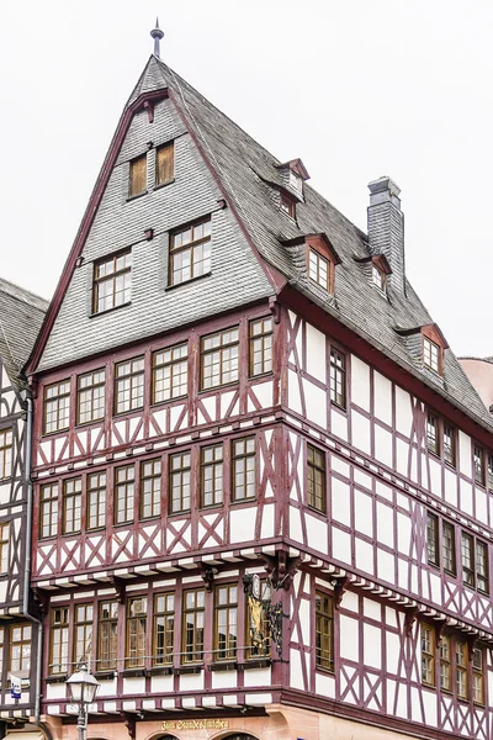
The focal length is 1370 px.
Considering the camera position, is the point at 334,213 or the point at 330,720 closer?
the point at 330,720

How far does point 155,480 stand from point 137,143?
780cm

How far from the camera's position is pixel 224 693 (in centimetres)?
2511

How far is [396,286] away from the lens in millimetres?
36125

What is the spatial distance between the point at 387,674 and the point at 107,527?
6.53 meters

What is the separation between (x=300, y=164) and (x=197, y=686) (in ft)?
43.1

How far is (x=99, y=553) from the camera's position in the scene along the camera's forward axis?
2791cm

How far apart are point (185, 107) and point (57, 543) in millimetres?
9741

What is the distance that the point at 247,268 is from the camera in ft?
88.6

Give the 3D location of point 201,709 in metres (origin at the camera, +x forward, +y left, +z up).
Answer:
(25.72, 0.85, -6.39)

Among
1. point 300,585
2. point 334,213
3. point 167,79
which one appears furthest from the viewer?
point 334,213

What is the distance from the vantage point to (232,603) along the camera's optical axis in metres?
25.7

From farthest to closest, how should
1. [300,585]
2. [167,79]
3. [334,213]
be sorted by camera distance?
1. [334,213]
2. [167,79]
3. [300,585]

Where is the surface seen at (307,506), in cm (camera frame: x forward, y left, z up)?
(2591, -116, -258)

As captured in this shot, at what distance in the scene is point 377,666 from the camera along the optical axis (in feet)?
91.8

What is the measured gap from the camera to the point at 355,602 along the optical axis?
2762cm

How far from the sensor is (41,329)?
30.7 meters

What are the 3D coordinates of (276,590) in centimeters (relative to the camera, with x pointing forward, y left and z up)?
(2486, -55, -400)

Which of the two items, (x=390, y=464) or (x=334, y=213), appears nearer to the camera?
(x=390, y=464)

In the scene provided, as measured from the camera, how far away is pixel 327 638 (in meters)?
26.4

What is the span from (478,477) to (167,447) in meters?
9.78

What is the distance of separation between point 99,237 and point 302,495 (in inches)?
327

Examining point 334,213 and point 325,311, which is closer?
point 325,311
